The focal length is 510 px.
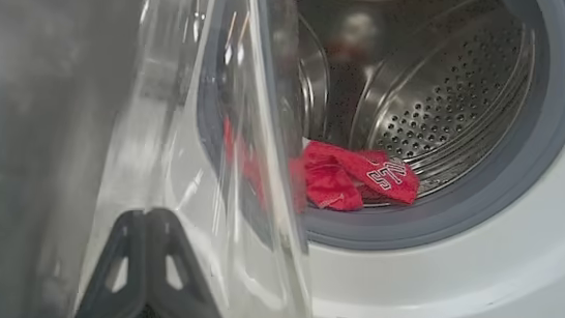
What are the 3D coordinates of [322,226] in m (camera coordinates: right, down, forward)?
(0.039, 0.070, 0.559)

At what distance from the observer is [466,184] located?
545 mm

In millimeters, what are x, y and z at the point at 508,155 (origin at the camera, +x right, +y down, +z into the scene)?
(197, -4, 517)

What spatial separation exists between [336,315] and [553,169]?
9.66 inches

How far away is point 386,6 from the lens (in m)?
0.73

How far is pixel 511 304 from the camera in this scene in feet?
1.80

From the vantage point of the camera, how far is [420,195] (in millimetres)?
581

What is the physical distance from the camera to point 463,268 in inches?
22.00

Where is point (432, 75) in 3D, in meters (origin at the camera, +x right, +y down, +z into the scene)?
(0.201, -0.117, 0.772)

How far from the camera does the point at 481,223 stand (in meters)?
0.54

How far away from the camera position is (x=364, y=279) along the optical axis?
576 millimetres

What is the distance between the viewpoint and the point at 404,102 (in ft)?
2.61

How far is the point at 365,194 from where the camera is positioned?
1.988ft
